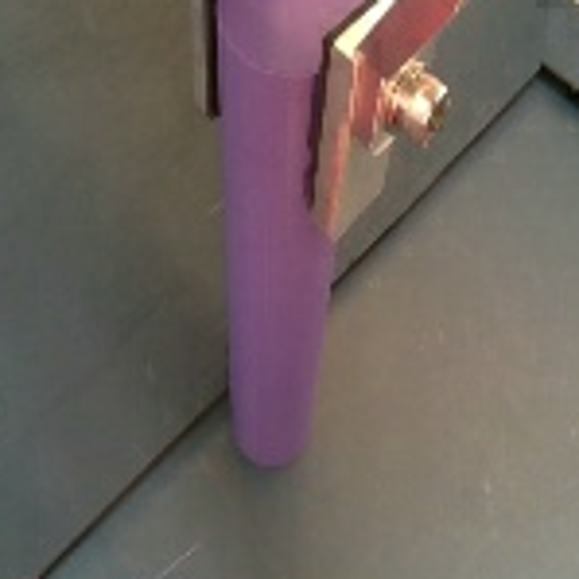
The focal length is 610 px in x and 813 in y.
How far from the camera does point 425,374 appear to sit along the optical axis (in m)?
0.265

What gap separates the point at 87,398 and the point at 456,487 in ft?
0.470

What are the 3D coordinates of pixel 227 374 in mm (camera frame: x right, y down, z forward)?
(-25, 26, 245)

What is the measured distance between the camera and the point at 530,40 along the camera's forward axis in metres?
0.339

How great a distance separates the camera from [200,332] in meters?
0.237

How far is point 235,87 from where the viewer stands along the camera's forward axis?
0.131 m

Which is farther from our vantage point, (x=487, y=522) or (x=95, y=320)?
(x=487, y=522)

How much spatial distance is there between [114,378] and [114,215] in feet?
0.147

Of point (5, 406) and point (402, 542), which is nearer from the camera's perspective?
point (5, 406)

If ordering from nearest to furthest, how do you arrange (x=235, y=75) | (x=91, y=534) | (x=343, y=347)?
(x=235, y=75) → (x=91, y=534) → (x=343, y=347)

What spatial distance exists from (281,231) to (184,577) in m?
0.119

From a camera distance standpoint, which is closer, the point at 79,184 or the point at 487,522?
the point at 79,184

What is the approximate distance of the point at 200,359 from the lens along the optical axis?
23.8 cm

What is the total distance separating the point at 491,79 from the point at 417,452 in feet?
0.523

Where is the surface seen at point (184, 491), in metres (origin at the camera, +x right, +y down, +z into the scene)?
(-0.041, 0.059, 0.236)

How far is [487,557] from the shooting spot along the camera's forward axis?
233mm

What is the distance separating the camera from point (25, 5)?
0.193 meters

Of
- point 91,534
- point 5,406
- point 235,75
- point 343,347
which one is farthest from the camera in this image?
point 343,347

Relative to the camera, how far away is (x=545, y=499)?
0.803ft

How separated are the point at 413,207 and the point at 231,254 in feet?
0.513

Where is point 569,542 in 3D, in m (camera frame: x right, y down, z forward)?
(0.105, 0.071, 0.238)

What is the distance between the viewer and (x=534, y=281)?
0.291 meters

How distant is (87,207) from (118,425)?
0.200 ft
